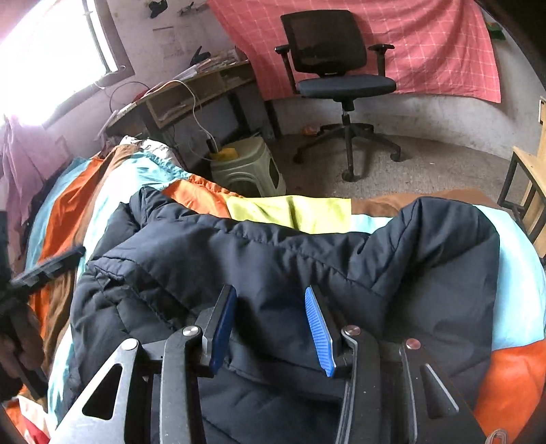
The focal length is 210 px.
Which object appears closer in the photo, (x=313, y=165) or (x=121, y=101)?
(x=121, y=101)

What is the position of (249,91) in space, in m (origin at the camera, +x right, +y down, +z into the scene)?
(-0.160, -1.167, 1.370)

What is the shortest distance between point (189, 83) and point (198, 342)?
3.488ft

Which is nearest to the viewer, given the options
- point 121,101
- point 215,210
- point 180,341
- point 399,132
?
point 180,341

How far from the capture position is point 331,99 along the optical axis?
1.223 m

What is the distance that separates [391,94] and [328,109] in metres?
0.502

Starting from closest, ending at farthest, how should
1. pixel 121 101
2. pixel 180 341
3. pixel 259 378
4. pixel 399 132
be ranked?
pixel 180 341
pixel 259 378
pixel 121 101
pixel 399 132

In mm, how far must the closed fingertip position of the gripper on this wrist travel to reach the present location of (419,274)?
117

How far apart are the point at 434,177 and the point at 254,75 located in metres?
1.323

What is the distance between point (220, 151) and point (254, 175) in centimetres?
17.7

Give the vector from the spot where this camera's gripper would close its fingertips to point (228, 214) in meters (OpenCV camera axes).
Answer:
(-0.068, -0.074, 0.206)

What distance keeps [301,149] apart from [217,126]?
0.695 metres

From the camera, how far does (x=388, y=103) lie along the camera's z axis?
1.077 meters

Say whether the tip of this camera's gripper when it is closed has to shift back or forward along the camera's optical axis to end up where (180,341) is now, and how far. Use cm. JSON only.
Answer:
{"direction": "back", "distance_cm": 6.3}

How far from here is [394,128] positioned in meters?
1.195

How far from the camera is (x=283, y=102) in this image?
4.560 ft

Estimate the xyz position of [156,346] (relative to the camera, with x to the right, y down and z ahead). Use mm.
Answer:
(-46, 44, 68)

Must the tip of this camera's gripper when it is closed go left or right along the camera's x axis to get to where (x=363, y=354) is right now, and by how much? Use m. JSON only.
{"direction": "right", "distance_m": 0.032}

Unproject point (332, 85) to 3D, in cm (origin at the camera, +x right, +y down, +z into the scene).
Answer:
(29.4, -70.9, 75.7)

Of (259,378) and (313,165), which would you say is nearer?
(259,378)

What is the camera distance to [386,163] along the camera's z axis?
1.070m

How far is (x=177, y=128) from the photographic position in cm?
109.7

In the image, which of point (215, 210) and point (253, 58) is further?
point (253, 58)

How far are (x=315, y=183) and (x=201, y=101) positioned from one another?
743 mm

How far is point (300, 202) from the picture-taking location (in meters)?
0.309

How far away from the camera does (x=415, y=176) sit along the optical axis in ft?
3.104

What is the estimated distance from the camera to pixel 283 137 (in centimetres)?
159.5
